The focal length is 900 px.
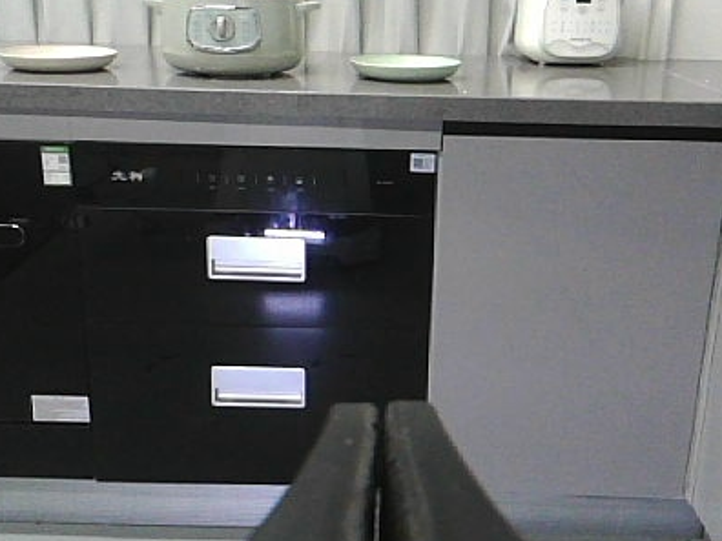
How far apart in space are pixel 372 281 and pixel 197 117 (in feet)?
1.265

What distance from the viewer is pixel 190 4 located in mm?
1450

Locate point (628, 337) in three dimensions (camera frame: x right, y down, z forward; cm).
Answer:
(44.8, 11.4, 151.1)

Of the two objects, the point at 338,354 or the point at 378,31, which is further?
the point at 378,31

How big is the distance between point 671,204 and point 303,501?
143.4 cm

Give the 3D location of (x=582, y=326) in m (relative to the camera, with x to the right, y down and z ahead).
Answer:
(0.371, 0.095, 1.507)

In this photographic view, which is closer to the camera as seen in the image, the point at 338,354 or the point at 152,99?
the point at 152,99

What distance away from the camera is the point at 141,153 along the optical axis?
1434mm

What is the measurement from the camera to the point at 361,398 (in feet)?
5.158

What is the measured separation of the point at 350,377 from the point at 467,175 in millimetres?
407

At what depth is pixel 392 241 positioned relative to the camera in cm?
147.2

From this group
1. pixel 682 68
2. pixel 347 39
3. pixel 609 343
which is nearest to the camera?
pixel 609 343

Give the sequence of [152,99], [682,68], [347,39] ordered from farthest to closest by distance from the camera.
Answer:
[347,39], [682,68], [152,99]

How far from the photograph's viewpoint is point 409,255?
1.480 meters

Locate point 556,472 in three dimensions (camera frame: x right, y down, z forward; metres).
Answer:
(0.348, 0.359, 1.607)

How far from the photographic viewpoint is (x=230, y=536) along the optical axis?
1.657 m

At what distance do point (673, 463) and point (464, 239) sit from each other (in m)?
0.561

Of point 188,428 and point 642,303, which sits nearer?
point 642,303

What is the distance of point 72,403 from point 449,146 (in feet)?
2.575

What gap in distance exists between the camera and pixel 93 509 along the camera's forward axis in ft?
5.469

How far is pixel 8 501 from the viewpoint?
1.667 metres

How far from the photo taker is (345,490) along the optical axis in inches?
3.64

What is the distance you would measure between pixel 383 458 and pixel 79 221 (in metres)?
1.451
